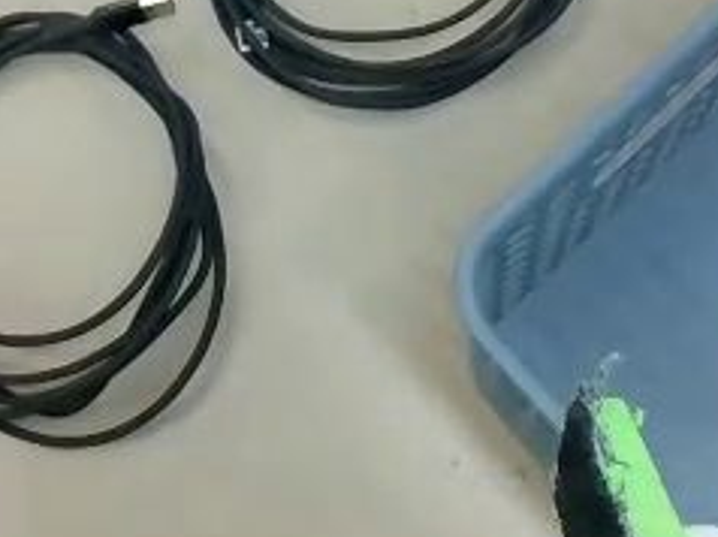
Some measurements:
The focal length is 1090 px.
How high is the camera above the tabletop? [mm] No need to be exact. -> The camera is 418 mm above the tabletop.
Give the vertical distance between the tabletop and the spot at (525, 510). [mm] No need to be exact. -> The spot at (525, 510) is 0 mm above the tabletop.
